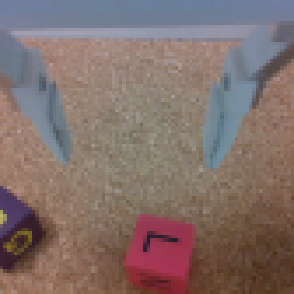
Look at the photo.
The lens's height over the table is 237 mm.
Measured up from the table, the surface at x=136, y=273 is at 23 mm.
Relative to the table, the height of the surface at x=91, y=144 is 0 mm.
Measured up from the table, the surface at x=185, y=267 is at 35 mm.
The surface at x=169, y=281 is 23 mm above the table.
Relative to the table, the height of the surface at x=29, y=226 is 23 mm.
